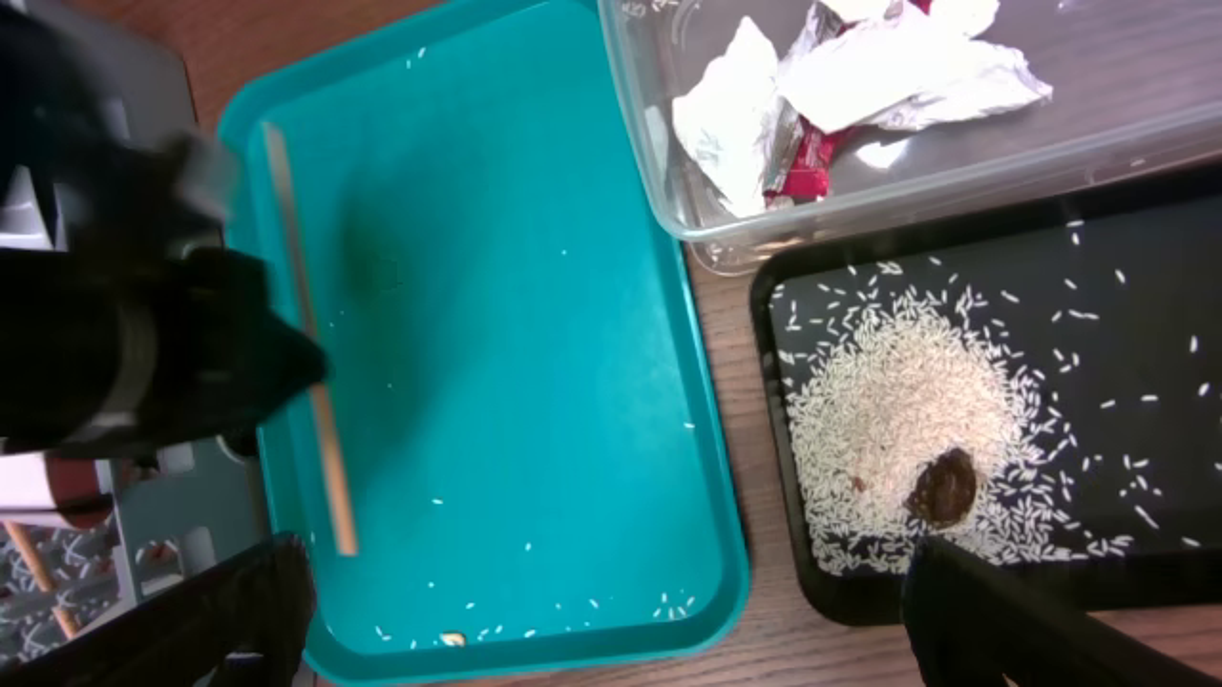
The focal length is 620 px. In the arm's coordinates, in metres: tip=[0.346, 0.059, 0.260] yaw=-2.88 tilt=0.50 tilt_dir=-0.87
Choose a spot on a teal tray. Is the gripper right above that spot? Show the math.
Teal tray: at (548, 531)
Going straight down, the gripper lands at: (714, 416)
Offset right in the picture ≈ -0.100 m
Offset up in the picture ≈ -0.075 m
Picture right, in the arm's axes = (cos(yaw), sin(yaw)) = (cos(-2.88), sin(-2.88)) = (-0.966, -0.259)
Picture up, in the arm's axes = (-sin(yaw), cos(yaw)) = (0.259, -0.966)
Move = offset right × picture right + offset up × picture up = -0.100 × (-0.966, -0.259) + (-0.075) × (0.259, -0.966) = (0.077, 0.098) m
Target = tip + move = (0.346, 0.059) + (0.077, 0.098) = (0.423, 0.157) m
Distance to move = √(0.077² + 0.098²) = 0.125 m
Lined up (within 0.02 m)? 0.125 ≥ 0.02, so no
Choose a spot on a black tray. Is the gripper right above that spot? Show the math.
Black tray: at (1152, 218)
Going straight down, the gripper lands at: (714, 416)
Offset right in the picture ≈ 0.212 m
Offset up in the picture ≈ 0.100 m
Picture right, in the arm's axes = (cos(yaw), sin(yaw)) = (cos(-2.88), sin(-2.88)) = (-0.966, -0.259)
Picture up, in the arm's axes = (-sin(yaw), cos(yaw)) = (0.259, -0.966)
Move = offset right × picture right + offset up × picture up = 0.212 × (-0.966, -0.259) + 0.100 × (0.259, -0.966) = (-0.179, -0.152) m
Target = tip + move = (0.346, 0.059) + (-0.179, -0.152) = (0.167, -0.093) m
Distance to move = √((-0.179)² + (-0.152)²) = 0.235 m
Lined up (within 0.02 m)? 0.235 ≥ 0.02, so no
